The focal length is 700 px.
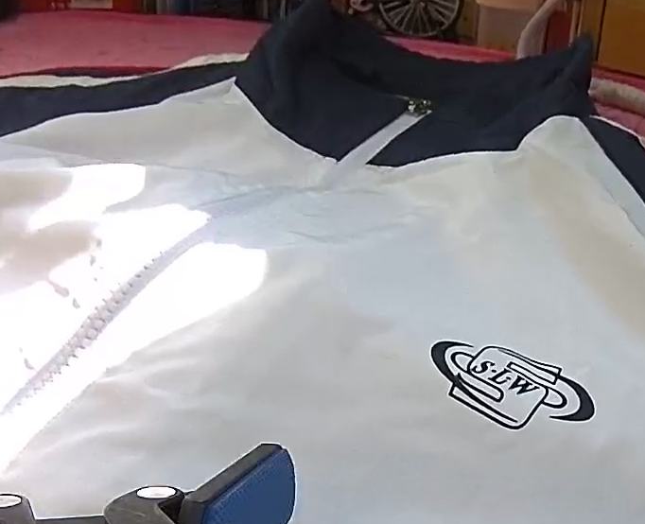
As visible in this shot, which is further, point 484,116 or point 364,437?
point 484,116

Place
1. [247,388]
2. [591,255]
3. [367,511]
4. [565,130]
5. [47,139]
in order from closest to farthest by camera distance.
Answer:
[367,511] < [247,388] < [591,255] < [565,130] < [47,139]

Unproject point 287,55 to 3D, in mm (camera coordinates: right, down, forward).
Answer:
(-21, -108, 364)

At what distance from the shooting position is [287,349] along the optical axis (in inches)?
7.86

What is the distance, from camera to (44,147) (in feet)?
1.095

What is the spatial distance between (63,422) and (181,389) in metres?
0.034

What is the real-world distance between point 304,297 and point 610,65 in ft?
0.986

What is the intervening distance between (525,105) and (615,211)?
0.309ft

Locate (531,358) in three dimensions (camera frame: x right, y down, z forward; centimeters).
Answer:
(5.8, 2.7, 19.1)

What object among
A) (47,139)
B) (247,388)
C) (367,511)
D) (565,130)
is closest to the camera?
(367,511)

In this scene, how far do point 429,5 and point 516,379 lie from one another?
0.369 meters

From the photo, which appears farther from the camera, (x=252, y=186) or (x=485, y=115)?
(x=485, y=115)

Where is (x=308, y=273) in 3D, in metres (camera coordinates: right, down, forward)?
(-0.004, 0.004, 0.226)

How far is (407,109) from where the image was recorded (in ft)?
1.170

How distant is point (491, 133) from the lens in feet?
0.999

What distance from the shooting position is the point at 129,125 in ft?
1.118

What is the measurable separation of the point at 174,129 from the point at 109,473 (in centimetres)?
20.3

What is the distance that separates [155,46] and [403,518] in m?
0.432

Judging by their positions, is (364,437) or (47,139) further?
(47,139)

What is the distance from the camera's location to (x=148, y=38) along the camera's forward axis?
1.701ft

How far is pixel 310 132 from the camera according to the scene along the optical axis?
330 millimetres

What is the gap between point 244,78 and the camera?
0.357 m

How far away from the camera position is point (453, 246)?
23.8cm
